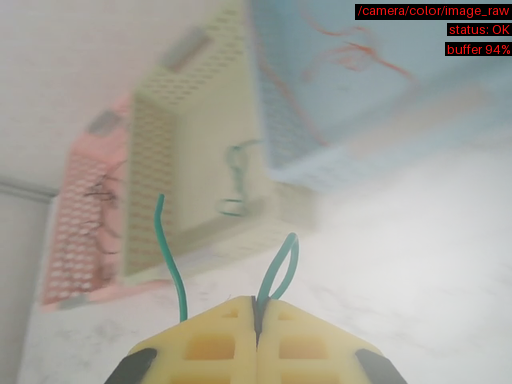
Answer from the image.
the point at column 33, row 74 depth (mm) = 476
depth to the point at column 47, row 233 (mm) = 747
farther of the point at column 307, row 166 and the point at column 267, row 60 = point at column 267, row 60
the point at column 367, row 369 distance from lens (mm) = 57
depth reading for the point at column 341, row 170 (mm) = 244
